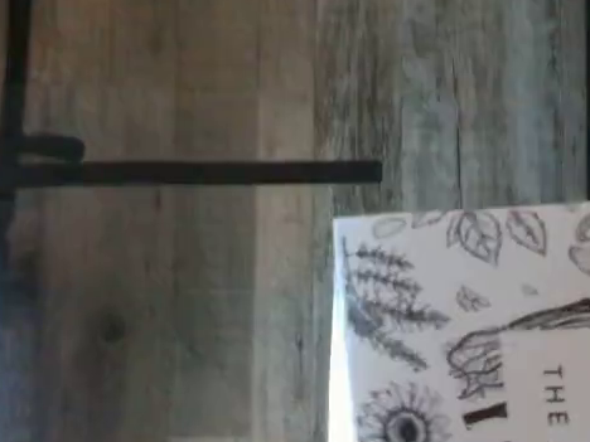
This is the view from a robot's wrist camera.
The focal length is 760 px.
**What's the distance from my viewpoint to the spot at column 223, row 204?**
614 millimeters.

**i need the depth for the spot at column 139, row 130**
623 millimeters.

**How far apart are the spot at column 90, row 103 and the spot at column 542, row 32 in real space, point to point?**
377 millimeters.

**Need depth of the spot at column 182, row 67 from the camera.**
630 millimeters.

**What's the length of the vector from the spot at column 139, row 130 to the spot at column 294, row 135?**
124 millimeters.

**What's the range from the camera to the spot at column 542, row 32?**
633 millimeters.

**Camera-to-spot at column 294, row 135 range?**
621 millimeters.

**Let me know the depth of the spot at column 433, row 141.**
620 millimeters.

